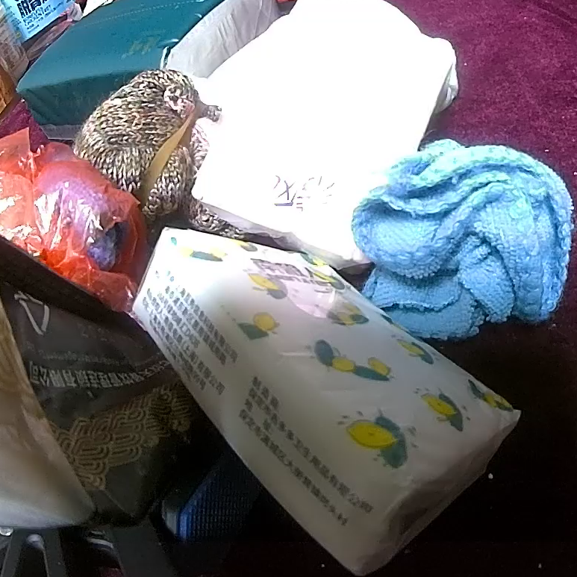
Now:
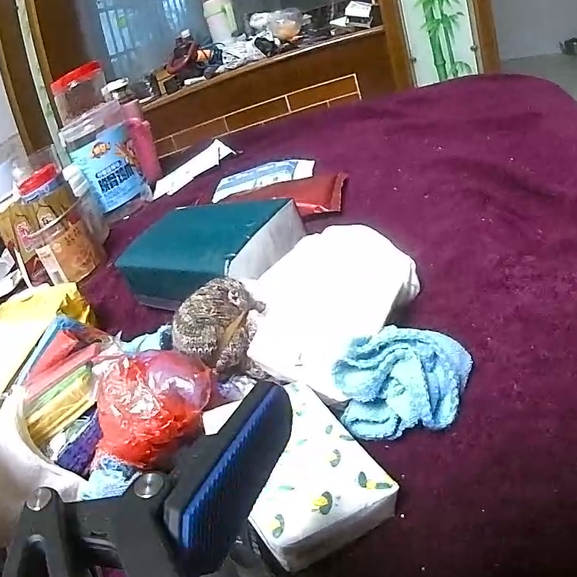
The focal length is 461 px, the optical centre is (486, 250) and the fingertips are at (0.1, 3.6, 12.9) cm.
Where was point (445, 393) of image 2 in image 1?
[550, 261]
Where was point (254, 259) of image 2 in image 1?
[206, 46]
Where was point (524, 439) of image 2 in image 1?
out of view
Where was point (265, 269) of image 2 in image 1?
[221, 60]
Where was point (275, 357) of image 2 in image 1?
[239, 194]
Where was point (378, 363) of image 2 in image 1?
[453, 207]
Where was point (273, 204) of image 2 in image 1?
out of view
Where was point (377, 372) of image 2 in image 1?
[449, 223]
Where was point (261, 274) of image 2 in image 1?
[215, 68]
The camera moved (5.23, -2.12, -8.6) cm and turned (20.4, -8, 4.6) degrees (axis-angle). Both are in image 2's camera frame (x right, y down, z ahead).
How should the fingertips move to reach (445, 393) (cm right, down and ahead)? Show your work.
Same point in image 1: (550, 261)
Lens distortion: small
Without the rotation = (550, 261) rotated by (-20.4, 8, -4.6) degrees = (633, 429)
Shift in x = 633 - 445 = 188 px
Pixels from centre = 633 - 486 = 147 px
Depth = (focal length · move right - pixels from centre · move ahead) / shift = (461 · 5.23 - 147 · (-8.6)) / 188 = (2411.03 - (-1264.2)) / 188 = 3675.23 / 188 = 19.5 cm
Right of the camera ≈ -1.8 cm
Down from the camera ≈ 6.3 cm
From the fingertips = (right, down, depth) - fingertips = (-1.8, 6.3, 19.5) - (0.1, 3.6, 12.9) = (-1.9, 2.7, 6.6) cm
Would closing now pinch that exact spot? no
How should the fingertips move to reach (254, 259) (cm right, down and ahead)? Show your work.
Same point in image 1: (206, 46)
Lens distortion: too large to triangulate
Depth by eye ≈ 27.2 cm
Right of the camera ≈ -15.1 cm
Down from the camera ≈ 0.6 cm
From the fingertips = (right, down, depth) - fingertips = (-15.1, 0.6, 27.2) - (0.1, 3.6, 12.9) = (-15.2, -3.0, 14.3) cm
Would closing now pinch that exact spot? no
